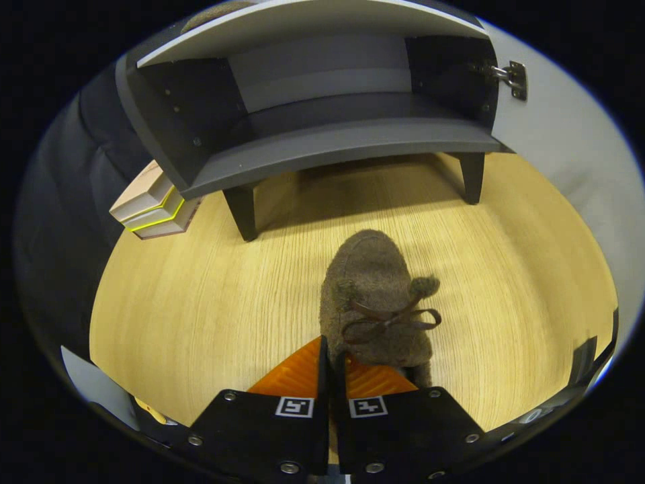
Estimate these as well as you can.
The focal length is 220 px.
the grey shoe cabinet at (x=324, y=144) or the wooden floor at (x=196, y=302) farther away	the wooden floor
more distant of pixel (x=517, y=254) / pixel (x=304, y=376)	pixel (x=517, y=254)
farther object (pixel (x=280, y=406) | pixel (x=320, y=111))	pixel (x=320, y=111)
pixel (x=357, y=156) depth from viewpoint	0.179 meters
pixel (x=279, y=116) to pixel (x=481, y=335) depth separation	0.129 meters
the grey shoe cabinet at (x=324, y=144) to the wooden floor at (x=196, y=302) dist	0.265 meters
